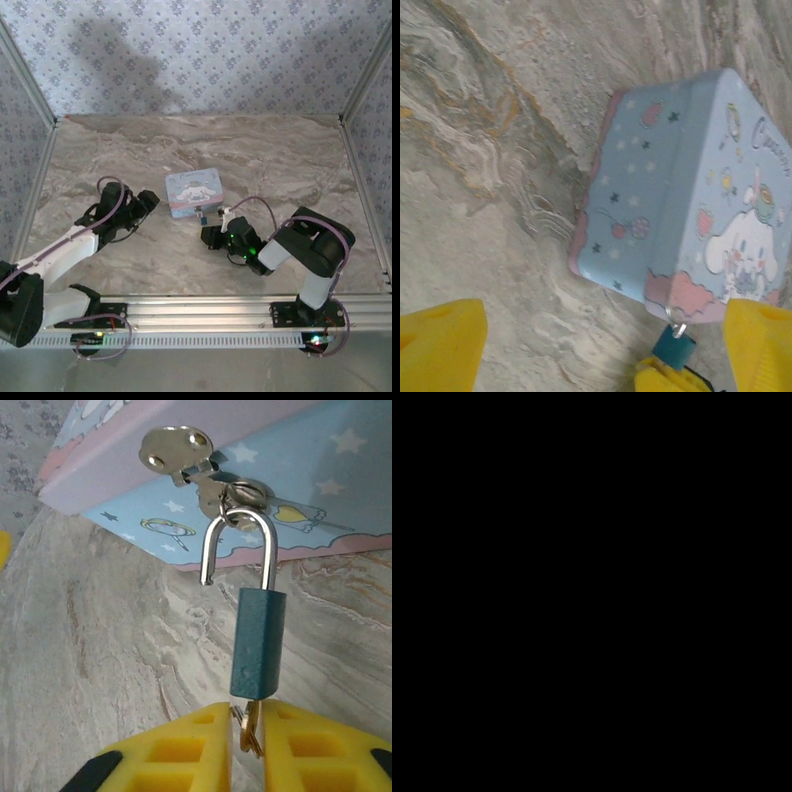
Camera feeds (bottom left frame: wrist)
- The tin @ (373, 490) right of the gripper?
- Yes
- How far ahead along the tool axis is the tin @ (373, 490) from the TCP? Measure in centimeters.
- Roughly 1.3 cm.
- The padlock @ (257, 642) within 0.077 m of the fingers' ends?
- Yes
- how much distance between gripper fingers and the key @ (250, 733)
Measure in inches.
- 0.5 in away.
